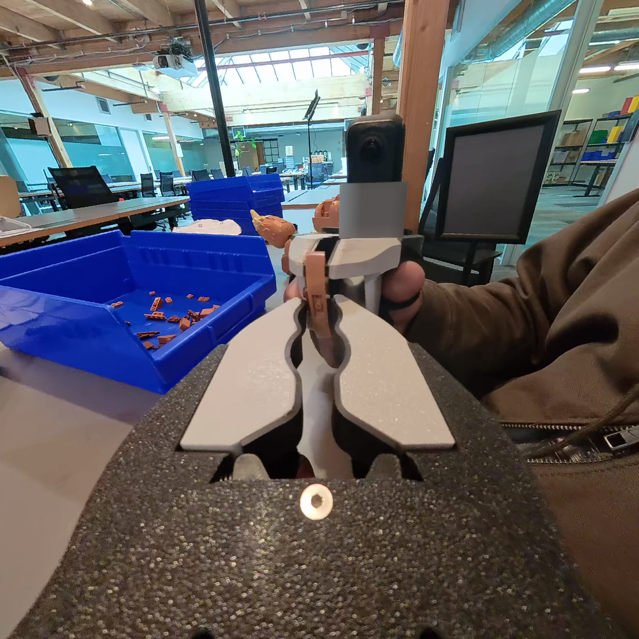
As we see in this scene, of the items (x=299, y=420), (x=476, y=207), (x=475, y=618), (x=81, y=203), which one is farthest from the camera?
(x=81, y=203)

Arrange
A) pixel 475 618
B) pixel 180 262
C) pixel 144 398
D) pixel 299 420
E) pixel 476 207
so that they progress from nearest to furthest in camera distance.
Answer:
pixel 475 618, pixel 299 420, pixel 144 398, pixel 180 262, pixel 476 207

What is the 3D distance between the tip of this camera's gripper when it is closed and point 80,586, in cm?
12.0

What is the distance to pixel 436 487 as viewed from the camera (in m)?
0.055

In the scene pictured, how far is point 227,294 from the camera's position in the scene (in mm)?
417

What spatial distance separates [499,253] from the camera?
1.248 m

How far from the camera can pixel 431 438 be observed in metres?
0.065

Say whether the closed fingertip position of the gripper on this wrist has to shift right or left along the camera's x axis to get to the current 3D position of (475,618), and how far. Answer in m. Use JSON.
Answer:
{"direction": "right", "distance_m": 0.022}

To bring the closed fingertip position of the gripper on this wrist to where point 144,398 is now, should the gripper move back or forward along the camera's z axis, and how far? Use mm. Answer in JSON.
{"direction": "forward", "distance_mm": 109}

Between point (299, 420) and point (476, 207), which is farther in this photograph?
point (476, 207)

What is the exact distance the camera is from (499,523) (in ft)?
0.164

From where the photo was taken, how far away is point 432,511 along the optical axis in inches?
1.90

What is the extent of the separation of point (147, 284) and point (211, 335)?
285 mm

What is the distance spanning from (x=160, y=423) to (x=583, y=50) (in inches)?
135.61

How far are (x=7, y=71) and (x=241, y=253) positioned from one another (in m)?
8.336

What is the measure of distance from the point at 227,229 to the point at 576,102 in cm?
664.6

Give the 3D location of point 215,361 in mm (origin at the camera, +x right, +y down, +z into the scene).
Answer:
(-34, 14, 87)

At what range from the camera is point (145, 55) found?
185.59 inches

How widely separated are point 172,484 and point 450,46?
673.7 centimetres

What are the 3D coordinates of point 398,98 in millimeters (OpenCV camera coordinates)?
(433, -1204, 1462)

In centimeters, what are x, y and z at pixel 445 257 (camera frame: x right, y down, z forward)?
(73.6, -36.4, 157.1)

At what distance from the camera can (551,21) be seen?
3.271 m

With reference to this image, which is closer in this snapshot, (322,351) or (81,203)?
(322,351)

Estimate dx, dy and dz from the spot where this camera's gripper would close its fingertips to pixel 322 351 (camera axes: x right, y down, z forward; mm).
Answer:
(3, 34, 63)

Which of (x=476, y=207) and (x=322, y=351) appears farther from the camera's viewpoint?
(x=476, y=207)

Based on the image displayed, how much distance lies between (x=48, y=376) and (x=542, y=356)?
1.819 feet

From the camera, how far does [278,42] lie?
4635 mm
